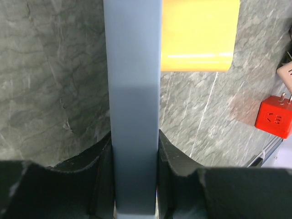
1. Left/right offset of the yellow plug block located at [198, 34] with respect to the end effector?
It's 3.7 cm to the right.
2. How far in front of the tool tip does the yellow plug block located at [198, 34] sit along the approach axis, ignoring sideways offset?
1.9 cm forward.
